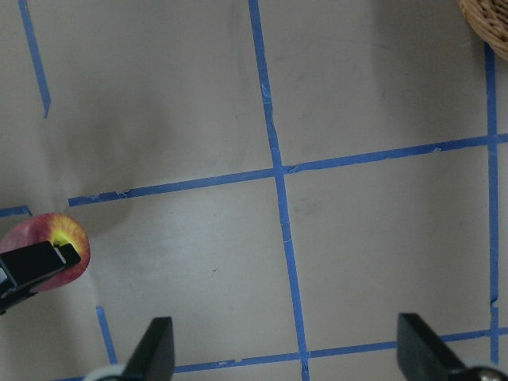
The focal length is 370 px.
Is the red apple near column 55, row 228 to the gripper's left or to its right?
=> Relative to my fingers, the red apple near column 55, row 228 is on my left.
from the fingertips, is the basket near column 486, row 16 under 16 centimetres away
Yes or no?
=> no
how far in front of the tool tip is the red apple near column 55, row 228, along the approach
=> Projected onto the approach axis, the distance from the fingertips to the red apple near column 55, row 228 comes to 209 millimetres.
